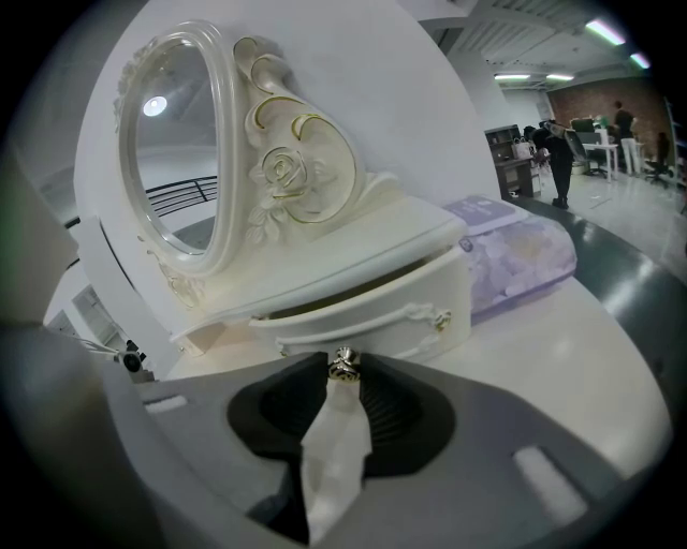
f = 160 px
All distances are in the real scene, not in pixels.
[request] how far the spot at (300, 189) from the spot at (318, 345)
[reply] 17.7 centimeters.
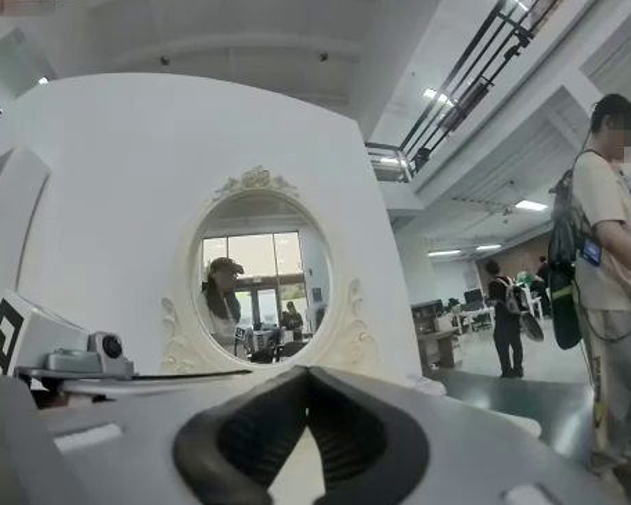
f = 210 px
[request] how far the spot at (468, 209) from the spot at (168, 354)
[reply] 437.5 centimeters.
